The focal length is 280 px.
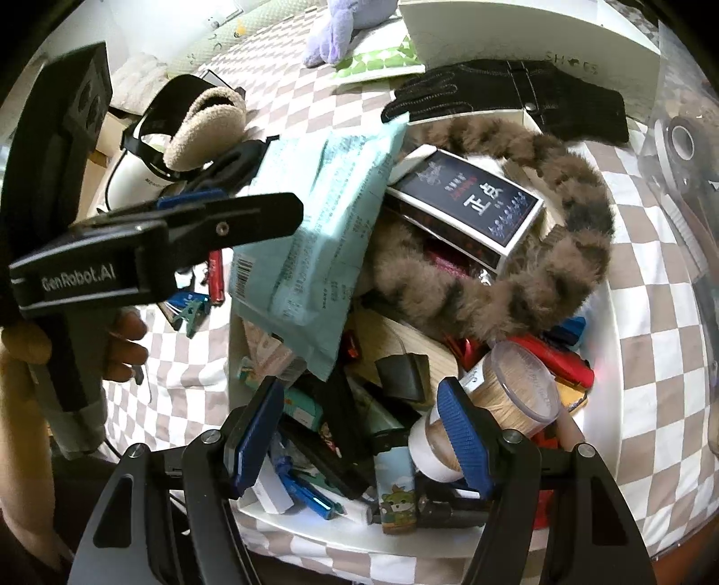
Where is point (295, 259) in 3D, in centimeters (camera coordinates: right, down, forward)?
(-3.4, -2.5, 13.5)

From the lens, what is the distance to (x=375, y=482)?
0.15 metres

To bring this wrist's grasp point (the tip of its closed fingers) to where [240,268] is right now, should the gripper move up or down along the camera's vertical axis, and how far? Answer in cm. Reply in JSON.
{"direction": "up", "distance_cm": 6.0}

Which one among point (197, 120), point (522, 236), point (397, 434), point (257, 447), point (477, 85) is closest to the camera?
point (257, 447)

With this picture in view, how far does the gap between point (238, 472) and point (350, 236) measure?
110 mm

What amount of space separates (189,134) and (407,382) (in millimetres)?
385

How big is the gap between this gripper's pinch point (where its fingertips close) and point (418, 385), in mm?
32

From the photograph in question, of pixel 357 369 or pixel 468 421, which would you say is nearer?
pixel 468 421

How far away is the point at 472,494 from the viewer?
0.424 feet

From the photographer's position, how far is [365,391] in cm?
16.5

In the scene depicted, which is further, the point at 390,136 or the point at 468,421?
the point at 390,136

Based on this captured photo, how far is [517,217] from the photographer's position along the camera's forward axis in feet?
0.39

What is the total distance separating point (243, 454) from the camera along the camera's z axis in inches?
2.69

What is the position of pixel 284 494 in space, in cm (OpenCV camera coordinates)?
(-5.6, 13.3, 16.2)

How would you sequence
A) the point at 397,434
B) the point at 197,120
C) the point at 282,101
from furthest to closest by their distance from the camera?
the point at 282,101 → the point at 197,120 → the point at 397,434

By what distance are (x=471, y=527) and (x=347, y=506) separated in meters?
0.09

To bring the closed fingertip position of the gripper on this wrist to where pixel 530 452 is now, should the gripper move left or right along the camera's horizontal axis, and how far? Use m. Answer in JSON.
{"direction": "right", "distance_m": 0.048}

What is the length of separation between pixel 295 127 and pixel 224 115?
0.328ft

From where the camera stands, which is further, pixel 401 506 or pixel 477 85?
pixel 477 85

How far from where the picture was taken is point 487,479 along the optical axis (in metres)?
0.06

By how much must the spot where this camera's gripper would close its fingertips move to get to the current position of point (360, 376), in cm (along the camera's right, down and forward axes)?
(-0.2, 0.4, 3.5)

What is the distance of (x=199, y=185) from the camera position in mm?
321

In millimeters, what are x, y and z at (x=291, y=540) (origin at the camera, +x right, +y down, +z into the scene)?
(-64, 209, 181)

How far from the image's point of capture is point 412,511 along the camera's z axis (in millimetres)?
134

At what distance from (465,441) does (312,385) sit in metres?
0.11

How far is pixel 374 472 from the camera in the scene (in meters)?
0.15

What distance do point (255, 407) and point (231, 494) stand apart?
0.03 meters
